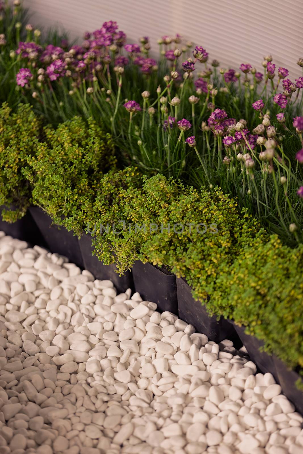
In reality, the green groundcover plant seen at (69, 170) is 14 cm wide.
From where the picture was taken, the green groundcover plant seen at (69, 170) is about 83 cm away.
The maximum extent of the black plastic container seen at (202, 316) is roughly 10 cm.
